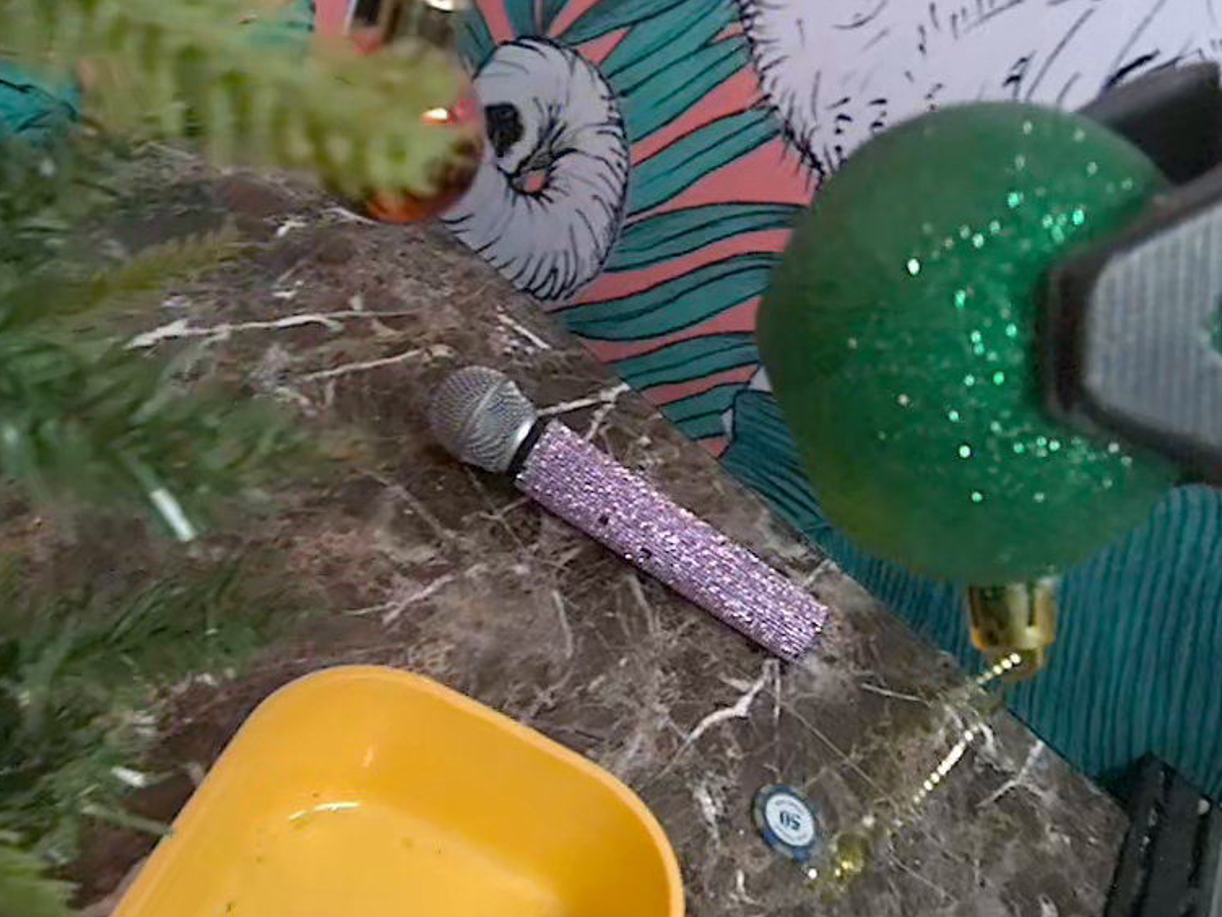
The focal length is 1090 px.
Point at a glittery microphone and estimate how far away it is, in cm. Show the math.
Pixel: (491, 430)
Edges: (437, 385), (809, 651)
Size in pixels = √((809 − 437)² + (651 − 385)²) = 457 px
True size ≈ 24.1 cm
Depth = focal length × true size ÷ size in pixels = 1090 × 24.1 ÷ 457 = 57.5 cm
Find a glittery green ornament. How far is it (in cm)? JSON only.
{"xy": [957, 483], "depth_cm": 11.9}
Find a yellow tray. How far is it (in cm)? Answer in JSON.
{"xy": [405, 903], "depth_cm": 40.6}
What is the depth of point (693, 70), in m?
0.717
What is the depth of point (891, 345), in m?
0.117
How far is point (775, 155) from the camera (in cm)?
71.0
